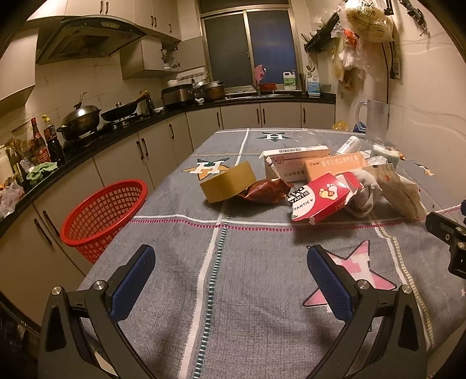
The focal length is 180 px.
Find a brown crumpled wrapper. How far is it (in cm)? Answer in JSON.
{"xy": [266, 191], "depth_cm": 22.4}
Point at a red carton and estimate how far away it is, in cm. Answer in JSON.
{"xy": [320, 200], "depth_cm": 17.3}
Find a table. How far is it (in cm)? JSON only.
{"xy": [174, 291], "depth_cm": 14.0}
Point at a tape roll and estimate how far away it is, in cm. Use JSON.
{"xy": [229, 185], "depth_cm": 21.7}
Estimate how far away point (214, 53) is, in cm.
169.6
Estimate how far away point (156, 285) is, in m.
0.146
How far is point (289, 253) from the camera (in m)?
0.167
